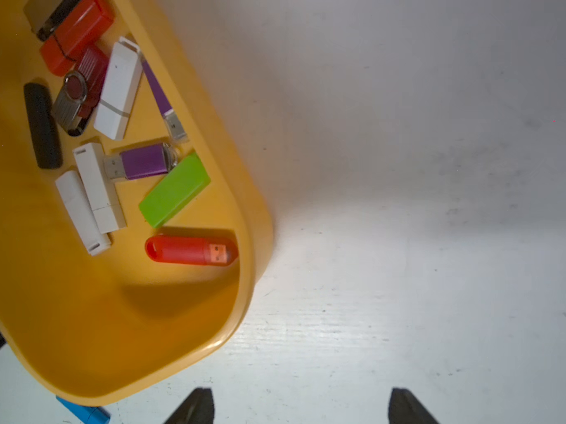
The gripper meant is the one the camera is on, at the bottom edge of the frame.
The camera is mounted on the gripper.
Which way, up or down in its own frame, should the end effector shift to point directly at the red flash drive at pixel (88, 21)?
up
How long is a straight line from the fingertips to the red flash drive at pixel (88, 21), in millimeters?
225
